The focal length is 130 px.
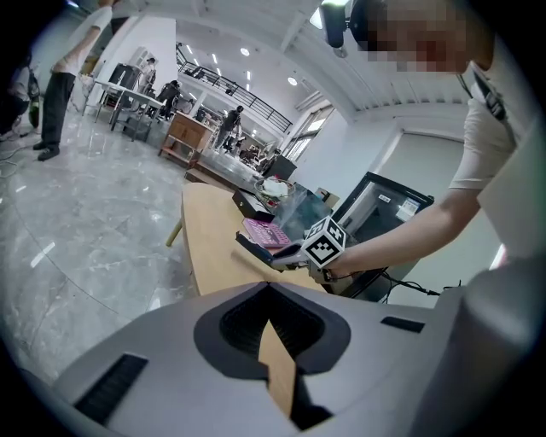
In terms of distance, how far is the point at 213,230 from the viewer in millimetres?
413

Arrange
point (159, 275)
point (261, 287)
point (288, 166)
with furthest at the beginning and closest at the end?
point (288, 166)
point (159, 275)
point (261, 287)

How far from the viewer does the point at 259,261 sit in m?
0.433

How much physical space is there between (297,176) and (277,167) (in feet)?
2.336

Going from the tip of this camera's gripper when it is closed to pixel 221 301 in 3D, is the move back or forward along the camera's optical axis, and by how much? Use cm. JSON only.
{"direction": "back", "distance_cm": 3.9}

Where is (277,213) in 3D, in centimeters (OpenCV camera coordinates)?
(10.3, -6.0, 190.6)

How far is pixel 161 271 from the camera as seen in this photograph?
1.790 feet

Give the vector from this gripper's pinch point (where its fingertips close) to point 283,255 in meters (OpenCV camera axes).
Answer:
(0.031, 0.062, 0.273)

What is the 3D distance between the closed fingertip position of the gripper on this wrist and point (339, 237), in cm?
20.8

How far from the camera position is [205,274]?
0.266 meters

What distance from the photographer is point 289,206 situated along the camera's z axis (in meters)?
1.713

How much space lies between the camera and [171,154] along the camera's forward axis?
1732mm

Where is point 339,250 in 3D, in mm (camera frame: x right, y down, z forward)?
(142, 68, 246)

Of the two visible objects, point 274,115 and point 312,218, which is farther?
point 274,115

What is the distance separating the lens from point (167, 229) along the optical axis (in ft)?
2.596

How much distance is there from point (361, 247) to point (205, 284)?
354 mm

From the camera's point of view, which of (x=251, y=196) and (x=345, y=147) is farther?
(x=345, y=147)

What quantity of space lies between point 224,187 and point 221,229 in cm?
173.0

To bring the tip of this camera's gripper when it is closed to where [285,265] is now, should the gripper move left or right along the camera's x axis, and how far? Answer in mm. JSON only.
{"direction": "right", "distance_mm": 30}

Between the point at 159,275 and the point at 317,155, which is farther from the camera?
the point at 317,155

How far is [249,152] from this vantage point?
5652 millimetres

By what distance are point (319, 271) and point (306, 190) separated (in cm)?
135.5

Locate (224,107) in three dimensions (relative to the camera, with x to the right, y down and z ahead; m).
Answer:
(-2.339, -5.613, 5.186)

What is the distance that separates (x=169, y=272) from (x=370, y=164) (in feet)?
7.889

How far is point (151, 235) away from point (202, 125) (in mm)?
1757

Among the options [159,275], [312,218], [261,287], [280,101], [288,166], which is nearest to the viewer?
[261,287]

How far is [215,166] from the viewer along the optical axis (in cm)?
221.9
